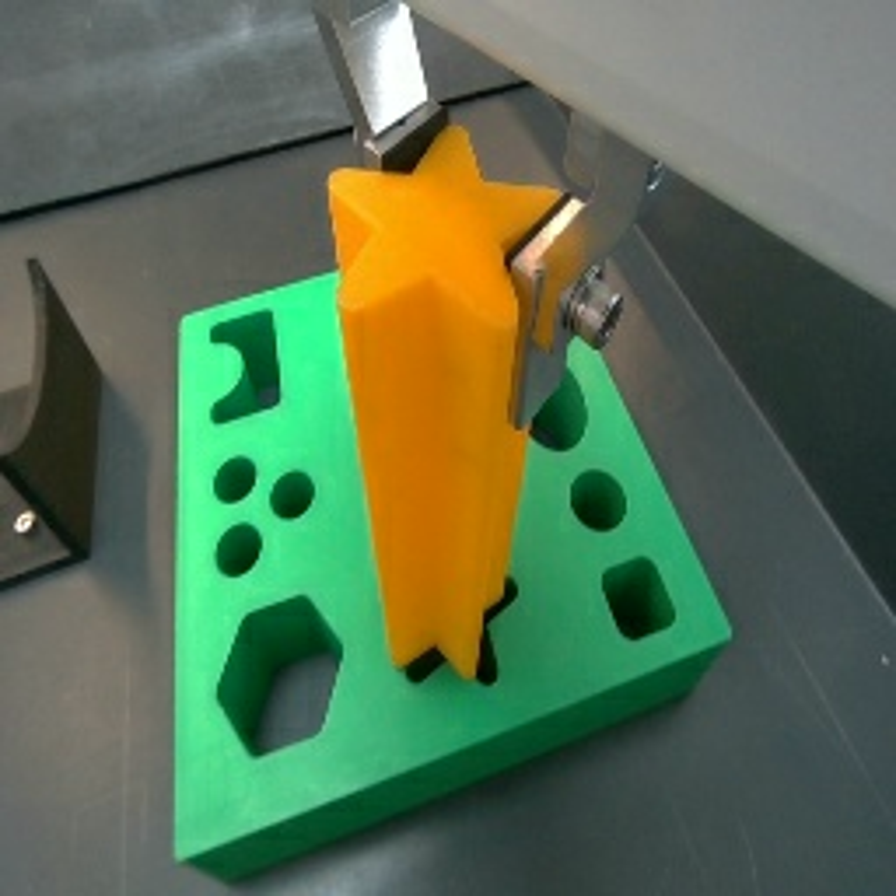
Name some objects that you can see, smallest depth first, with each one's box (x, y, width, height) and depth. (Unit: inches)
- green shape sorter block: [175, 276, 557, 602], 10.8 in
- black plastic bracket: [0, 259, 102, 329], 11.7 in

